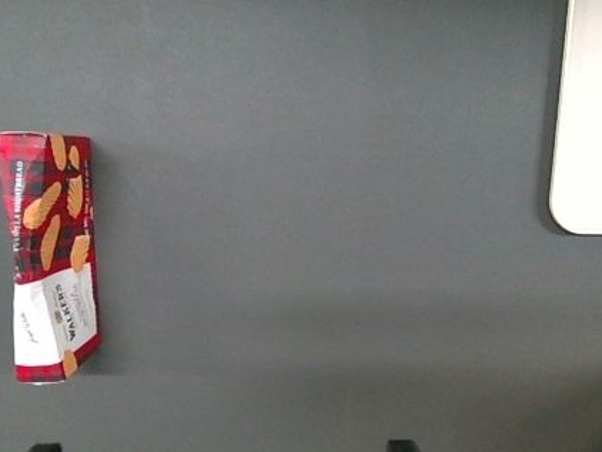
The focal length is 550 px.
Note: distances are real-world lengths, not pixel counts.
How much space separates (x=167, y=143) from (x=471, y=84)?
29.6 cm

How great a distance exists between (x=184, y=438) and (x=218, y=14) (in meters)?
0.427

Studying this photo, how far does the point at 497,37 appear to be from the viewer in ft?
1.798

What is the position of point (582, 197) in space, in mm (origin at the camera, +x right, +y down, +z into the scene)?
(276, -27, 567)

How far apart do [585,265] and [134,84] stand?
48.2 centimetres

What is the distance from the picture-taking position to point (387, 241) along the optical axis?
56.0 cm

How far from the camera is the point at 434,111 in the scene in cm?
55.1

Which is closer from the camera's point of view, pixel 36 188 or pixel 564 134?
pixel 36 188

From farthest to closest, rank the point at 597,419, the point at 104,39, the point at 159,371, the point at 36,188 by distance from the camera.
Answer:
1. the point at 597,419
2. the point at 159,371
3. the point at 104,39
4. the point at 36,188

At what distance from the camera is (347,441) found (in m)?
0.579

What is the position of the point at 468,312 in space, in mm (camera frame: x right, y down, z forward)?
(171, 90, 574)

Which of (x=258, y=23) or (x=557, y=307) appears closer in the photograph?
(x=258, y=23)

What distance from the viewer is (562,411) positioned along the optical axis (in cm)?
59.2

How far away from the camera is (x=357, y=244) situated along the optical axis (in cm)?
55.9

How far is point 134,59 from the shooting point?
20.70 inches

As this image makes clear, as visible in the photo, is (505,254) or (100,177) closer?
(100,177)

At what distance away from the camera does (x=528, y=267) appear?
0.573 metres

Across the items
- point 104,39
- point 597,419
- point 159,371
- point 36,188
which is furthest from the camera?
point 597,419

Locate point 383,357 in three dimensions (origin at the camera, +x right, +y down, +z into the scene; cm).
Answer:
(8.4, 13.6, 57.2)

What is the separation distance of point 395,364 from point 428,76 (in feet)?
0.944

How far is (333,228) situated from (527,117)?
0.703 ft

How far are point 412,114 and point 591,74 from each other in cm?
17.2

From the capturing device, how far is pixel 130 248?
544 mm
